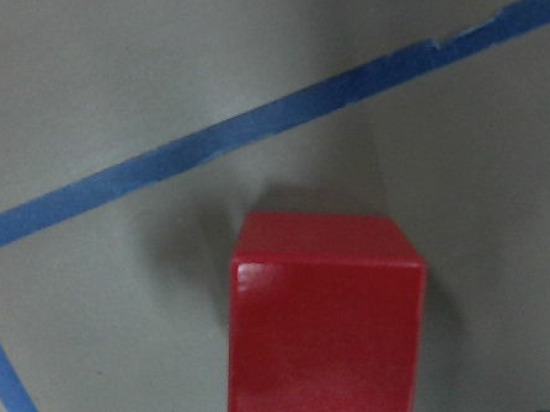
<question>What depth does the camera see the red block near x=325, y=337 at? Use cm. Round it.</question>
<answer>Its depth is about 14 cm.</answer>
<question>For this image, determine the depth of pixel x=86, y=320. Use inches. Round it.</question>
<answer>Depth: 8 in.</answer>
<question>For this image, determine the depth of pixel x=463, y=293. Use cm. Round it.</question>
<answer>Depth: 19 cm.</answer>
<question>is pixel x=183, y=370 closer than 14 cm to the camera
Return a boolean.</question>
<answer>false</answer>
